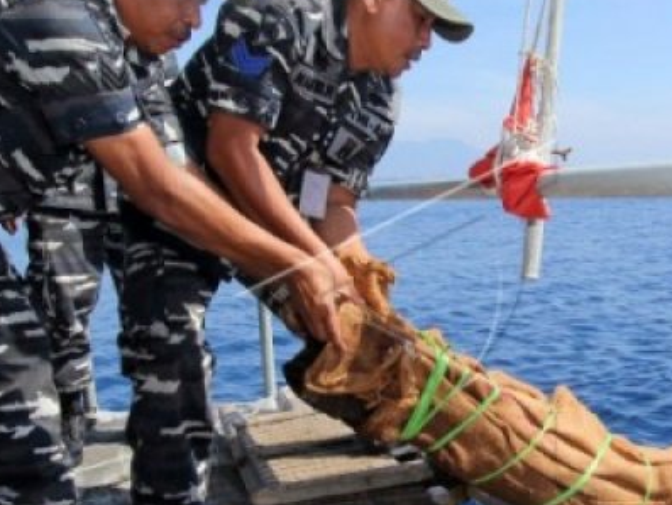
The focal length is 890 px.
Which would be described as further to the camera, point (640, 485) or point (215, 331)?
point (215, 331)

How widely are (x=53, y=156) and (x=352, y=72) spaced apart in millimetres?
1130

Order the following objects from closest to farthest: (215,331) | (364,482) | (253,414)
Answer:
(364,482) → (253,414) → (215,331)

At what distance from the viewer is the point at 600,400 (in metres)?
11.1

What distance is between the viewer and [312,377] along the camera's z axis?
289cm

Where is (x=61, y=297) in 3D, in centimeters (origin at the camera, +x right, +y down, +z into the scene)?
(-135, 23, 447)

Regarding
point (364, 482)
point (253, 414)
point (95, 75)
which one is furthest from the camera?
point (253, 414)

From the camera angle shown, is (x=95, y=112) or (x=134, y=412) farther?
(x=134, y=412)

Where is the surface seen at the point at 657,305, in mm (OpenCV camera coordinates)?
(6666, 1100, 17924)

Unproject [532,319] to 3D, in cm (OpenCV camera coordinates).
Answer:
(391, 133, 1736)

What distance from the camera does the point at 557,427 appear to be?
2.99m

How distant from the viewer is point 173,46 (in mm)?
2594

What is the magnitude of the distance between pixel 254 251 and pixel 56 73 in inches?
26.0

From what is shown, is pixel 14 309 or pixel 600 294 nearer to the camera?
pixel 14 309

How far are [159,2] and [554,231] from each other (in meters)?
33.5

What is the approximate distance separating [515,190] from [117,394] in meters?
11.4

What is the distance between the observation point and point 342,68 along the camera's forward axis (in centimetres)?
309

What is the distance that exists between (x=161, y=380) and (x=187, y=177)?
3.03 ft

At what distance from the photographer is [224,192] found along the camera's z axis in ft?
9.71

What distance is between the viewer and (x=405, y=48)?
9.68 feet

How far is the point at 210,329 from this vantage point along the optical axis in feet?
63.7

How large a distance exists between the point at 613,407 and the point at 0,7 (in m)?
9.85

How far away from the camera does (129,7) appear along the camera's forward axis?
2491 mm
